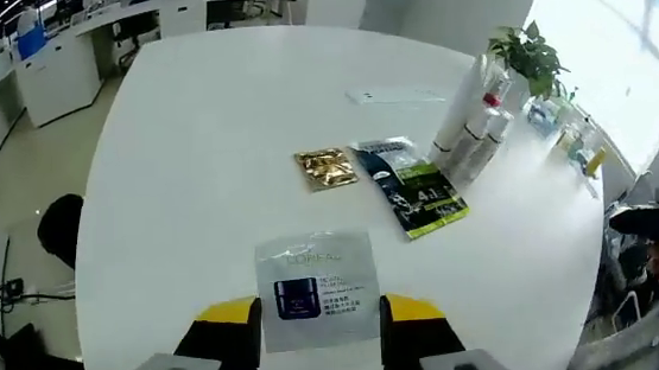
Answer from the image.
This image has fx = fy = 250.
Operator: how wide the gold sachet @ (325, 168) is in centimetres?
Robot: 6.9
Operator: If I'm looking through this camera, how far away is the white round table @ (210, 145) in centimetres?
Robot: 30.6
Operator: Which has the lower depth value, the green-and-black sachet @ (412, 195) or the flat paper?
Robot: green-and-black sachet
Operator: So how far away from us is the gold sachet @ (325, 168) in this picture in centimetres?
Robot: 30.6
